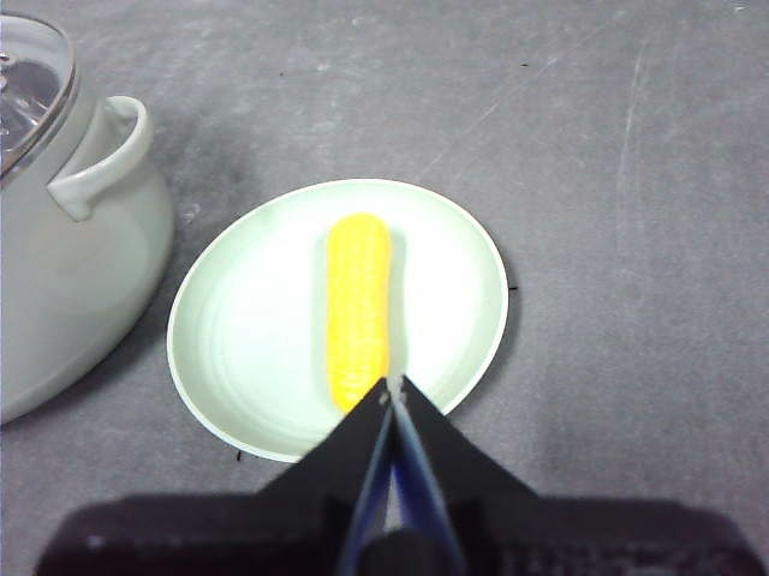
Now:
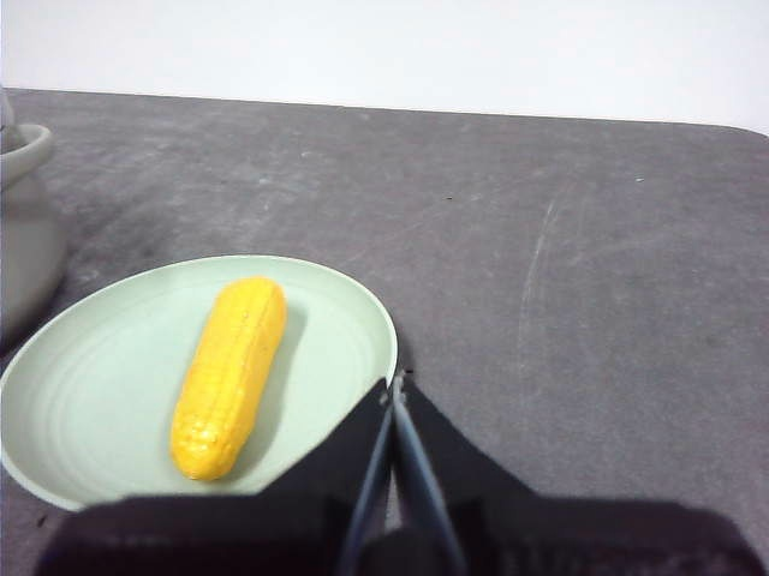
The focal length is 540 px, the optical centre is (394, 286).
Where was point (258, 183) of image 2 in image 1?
[318, 70]
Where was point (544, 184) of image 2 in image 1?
[629, 29]
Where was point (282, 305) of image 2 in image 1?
[388, 239]
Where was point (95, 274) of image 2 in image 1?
[197, 208]
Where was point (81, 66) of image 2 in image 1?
out of view
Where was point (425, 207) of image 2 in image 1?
[500, 80]
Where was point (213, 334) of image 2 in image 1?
[338, 284]
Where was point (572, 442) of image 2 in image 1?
[677, 349]
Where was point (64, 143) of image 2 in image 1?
[107, 42]
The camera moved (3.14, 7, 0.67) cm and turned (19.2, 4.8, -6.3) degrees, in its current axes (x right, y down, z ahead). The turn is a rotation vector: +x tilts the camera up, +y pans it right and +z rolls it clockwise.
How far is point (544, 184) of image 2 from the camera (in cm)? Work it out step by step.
In image 1: (629, 29)
Lens distortion: small
With the camera's turn undone = (629, 29) rotated by (-19.2, -4.8, 6.3) degrees = (574, 252)
Shift in y = 252 - 184 = 68 px
Pixels from centre = 252 - 286 = -34 px
Depth = (focal length · move down - pixels from centre · move ahead) / shift = (540 · 7 - (-34) · 0.67) / 68 = (3780 - (-22.78)) / 68 = 3802.78 / 68 = 55.9 cm
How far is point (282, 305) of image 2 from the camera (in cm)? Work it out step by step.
In image 1: (388, 239)
Lens distortion: small
With the camera's turn undone = (388, 239) rotated by (-19.2, -4.8, 6.3) degrees = (337, 420)
Shift in y = 420 - 305 = 115 px
Pixels from centre = 420 - 286 = 134 px
Depth = (focal length · move down - pixels from centre · move ahead) / shift = (540 · 7 - 134 · 0.67) / 115 = (3780 - 89.78) / 115 = 3690.22 / 115 = 32.1 cm
